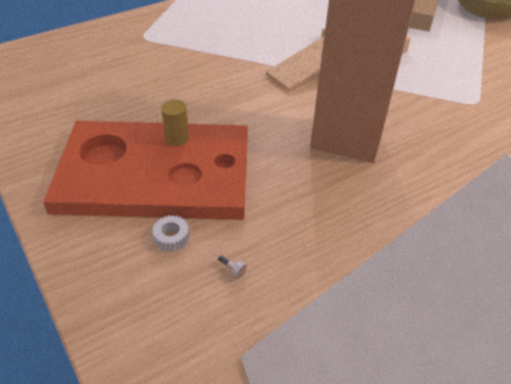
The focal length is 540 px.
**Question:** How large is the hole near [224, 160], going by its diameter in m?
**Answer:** 0.021 metres.

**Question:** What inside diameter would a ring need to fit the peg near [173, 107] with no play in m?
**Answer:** 0.024 metres.

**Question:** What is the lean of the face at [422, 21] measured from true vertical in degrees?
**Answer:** 0 deg.

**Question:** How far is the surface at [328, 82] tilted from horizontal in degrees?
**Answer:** 90 deg.

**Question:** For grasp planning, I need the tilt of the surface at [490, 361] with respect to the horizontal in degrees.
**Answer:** 43 deg.

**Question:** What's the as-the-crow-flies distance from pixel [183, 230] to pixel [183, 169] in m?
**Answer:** 0.080 metres.

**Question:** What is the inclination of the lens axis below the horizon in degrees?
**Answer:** 45 deg.

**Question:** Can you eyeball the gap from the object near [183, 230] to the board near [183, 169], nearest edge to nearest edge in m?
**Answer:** 0.007 metres.

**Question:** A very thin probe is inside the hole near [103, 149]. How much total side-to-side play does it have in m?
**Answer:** 0.046 metres.

